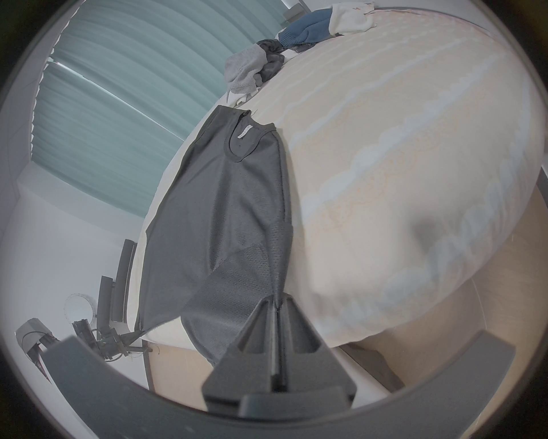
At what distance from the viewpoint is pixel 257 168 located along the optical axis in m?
0.157

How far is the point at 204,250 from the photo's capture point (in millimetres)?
172

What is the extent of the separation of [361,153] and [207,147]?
388 mm

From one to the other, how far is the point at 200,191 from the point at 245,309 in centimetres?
22.6

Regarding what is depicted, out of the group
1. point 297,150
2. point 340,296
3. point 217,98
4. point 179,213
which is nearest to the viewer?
point 340,296

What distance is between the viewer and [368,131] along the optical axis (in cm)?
9.5

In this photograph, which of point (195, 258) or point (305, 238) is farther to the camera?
point (195, 258)

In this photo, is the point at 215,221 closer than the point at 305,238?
No

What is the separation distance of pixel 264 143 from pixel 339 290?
0.553 feet

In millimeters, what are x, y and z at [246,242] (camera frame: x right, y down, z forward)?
(-23, 20, 126)

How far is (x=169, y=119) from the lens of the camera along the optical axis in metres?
1.150

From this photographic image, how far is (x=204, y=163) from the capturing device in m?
0.317

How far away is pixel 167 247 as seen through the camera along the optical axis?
0.277 metres

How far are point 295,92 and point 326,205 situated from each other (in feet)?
0.715

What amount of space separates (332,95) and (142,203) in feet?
9.079

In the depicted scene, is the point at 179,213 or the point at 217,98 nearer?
the point at 179,213

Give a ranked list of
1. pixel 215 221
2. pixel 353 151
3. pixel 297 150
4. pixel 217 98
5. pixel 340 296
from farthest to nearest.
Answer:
1. pixel 217 98
2. pixel 215 221
3. pixel 297 150
4. pixel 353 151
5. pixel 340 296

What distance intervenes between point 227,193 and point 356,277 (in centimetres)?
17.0

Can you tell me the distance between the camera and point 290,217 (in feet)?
0.371

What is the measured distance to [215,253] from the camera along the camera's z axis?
0.151 m

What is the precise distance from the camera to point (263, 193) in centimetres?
13.7

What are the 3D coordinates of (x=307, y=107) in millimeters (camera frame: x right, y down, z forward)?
(43, -141, 156)

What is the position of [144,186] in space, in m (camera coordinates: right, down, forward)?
(-1.832, -0.475, 1.648)
